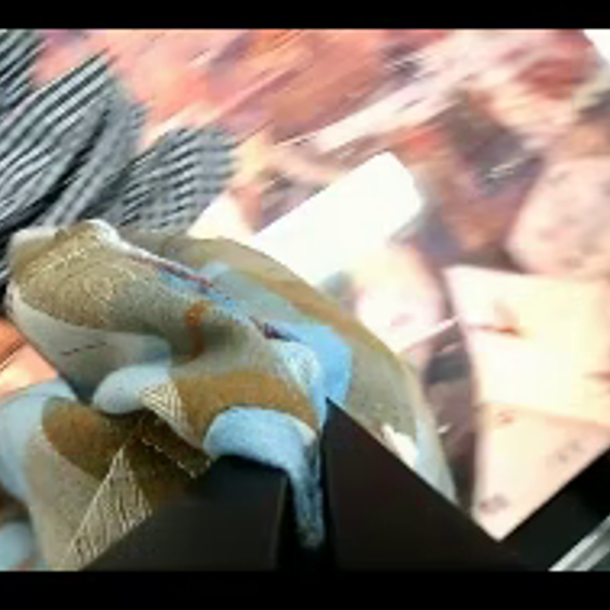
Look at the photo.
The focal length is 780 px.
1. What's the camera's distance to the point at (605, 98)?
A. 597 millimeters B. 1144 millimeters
A
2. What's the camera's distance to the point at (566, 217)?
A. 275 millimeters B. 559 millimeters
B
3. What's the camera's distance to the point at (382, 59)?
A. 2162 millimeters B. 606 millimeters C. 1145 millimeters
B
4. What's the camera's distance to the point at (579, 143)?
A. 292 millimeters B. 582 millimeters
B
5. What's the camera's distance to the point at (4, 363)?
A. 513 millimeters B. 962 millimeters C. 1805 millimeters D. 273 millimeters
A
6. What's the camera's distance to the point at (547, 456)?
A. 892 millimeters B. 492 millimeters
B
